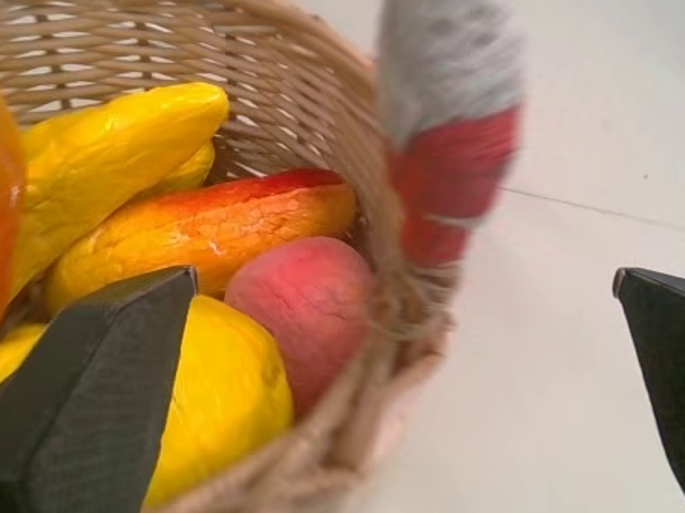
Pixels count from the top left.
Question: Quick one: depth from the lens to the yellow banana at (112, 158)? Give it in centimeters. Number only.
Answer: 20.5

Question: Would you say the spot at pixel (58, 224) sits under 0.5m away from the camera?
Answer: Yes

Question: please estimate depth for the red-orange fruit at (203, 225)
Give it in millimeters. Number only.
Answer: 218

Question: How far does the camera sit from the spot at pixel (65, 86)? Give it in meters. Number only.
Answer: 0.247

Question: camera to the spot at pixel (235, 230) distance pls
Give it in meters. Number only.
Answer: 0.219

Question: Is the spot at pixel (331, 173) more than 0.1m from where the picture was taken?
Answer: Yes

